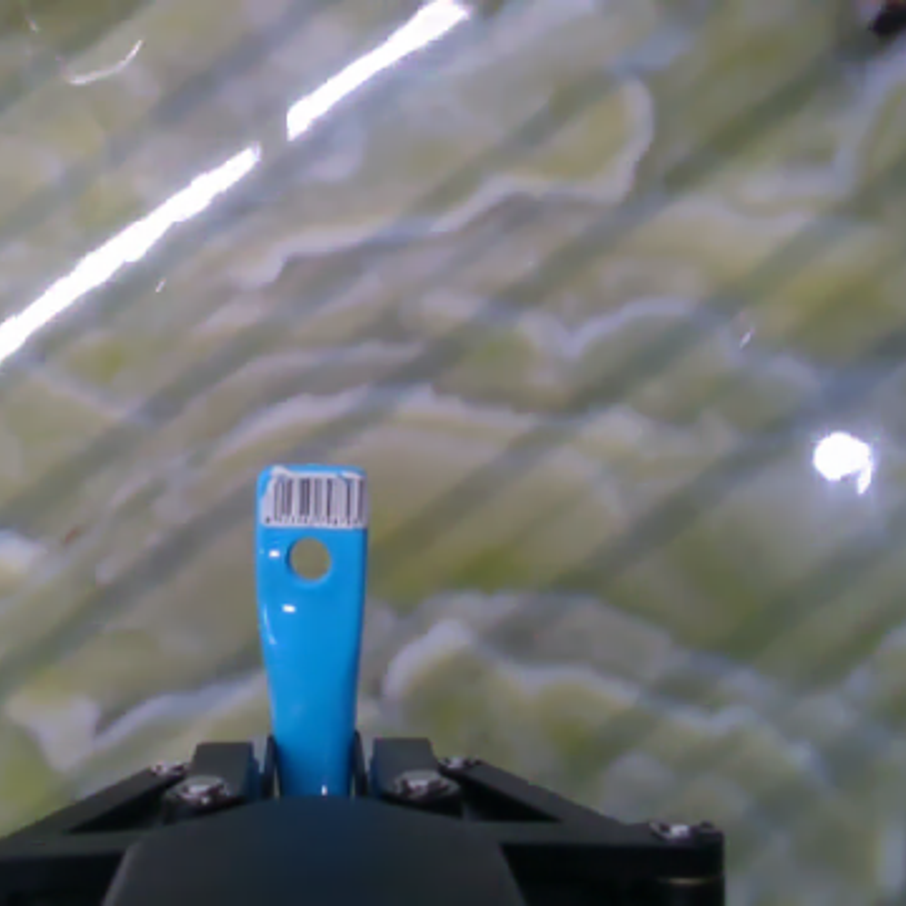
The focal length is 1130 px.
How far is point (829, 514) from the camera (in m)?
0.327
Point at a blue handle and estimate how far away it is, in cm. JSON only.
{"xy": [308, 494], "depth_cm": 16.3}
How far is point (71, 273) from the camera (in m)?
0.365
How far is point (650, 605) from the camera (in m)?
0.328
